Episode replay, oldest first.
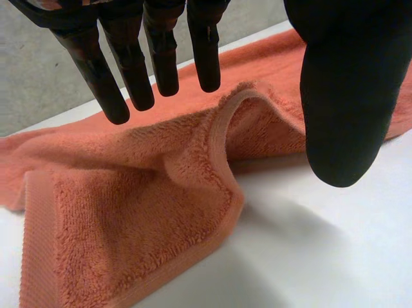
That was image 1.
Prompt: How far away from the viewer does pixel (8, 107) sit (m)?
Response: 0.543 meters.

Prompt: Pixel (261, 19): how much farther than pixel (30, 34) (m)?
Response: 0.247 meters.

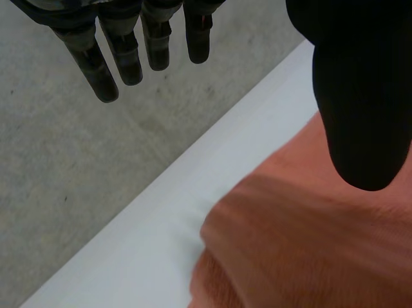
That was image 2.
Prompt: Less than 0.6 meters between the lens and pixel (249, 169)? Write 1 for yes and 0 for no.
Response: 1

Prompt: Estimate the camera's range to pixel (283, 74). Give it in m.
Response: 0.605 meters.

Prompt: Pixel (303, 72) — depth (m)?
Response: 0.508 meters.

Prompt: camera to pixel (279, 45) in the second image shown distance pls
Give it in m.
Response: 0.760 meters.

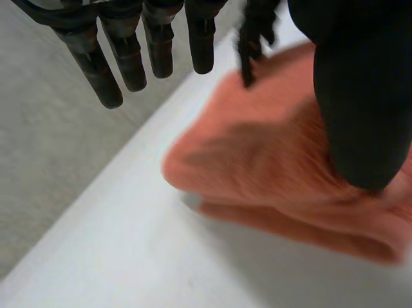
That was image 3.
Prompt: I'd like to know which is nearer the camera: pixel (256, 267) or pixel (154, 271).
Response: Pixel (256, 267).

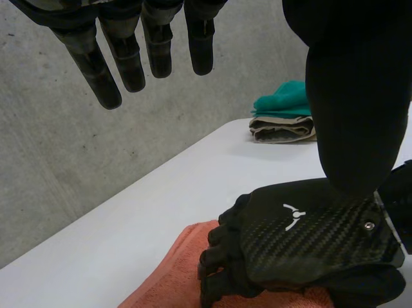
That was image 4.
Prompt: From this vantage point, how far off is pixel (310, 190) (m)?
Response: 0.187 meters.

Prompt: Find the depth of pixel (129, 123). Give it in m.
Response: 0.712 meters.

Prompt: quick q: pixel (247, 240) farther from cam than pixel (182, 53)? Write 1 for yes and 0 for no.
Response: 0

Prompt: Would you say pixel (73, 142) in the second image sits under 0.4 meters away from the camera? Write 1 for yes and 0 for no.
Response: 0

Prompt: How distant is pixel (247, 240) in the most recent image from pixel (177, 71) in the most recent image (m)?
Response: 0.736 meters.

